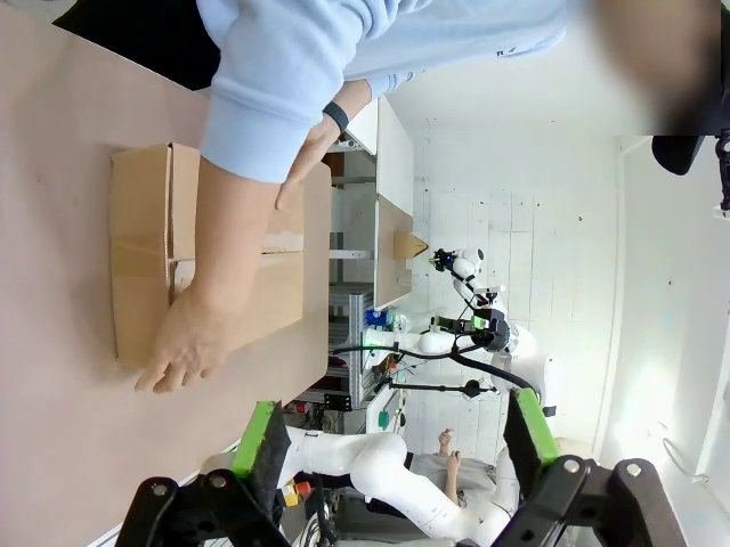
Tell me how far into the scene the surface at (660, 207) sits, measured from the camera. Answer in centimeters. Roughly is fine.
215 centimeters
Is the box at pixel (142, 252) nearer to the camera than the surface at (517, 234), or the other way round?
the box at pixel (142, 252)
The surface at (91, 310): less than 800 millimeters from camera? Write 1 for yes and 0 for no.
1
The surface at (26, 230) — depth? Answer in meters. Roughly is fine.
0.30 meters
